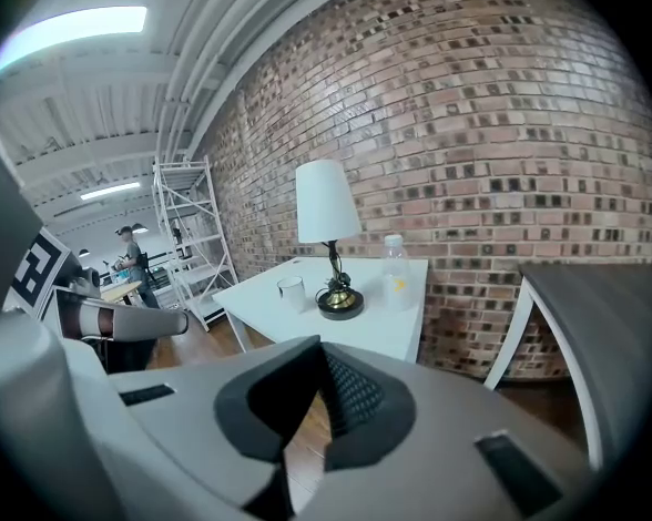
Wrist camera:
Q1. What's the z-distance of the point at (275, 207) from the camera? Answer in millimetres. Reply in plain English.
A1. It's about 1121 mm away.

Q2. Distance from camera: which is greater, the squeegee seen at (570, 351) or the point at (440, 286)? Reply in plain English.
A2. I'd need a view that shows the squeegee, and this one doesn't.

Q3. Can you tell how far the lamp seen at (326, 200) is from the camera? Answer in millimetres. Reply in plain English.
A3. Estimated at 330 mm.

Q4. How far does the camera sit from the point at (445, 217)? Answer in millimetres. Reply in plain English.
A4. The depth is 577 mm.

